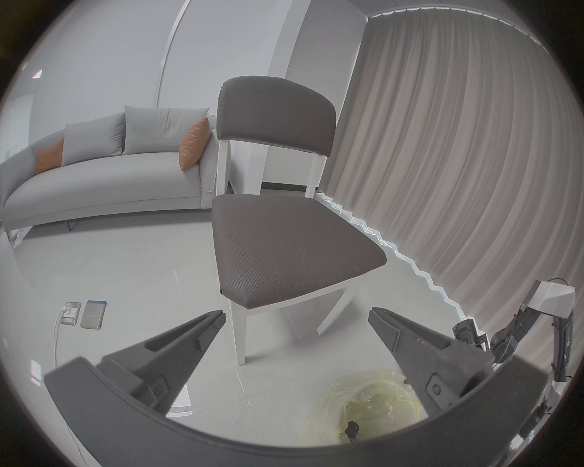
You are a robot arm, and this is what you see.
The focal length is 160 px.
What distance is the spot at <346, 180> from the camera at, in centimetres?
Approximately 179.6cm.
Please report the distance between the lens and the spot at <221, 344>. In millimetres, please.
Approximately 463mm.
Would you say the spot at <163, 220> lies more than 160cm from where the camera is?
No.
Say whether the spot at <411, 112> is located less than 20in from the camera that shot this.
No.
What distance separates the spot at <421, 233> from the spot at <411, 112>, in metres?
Approximately 1.136m.
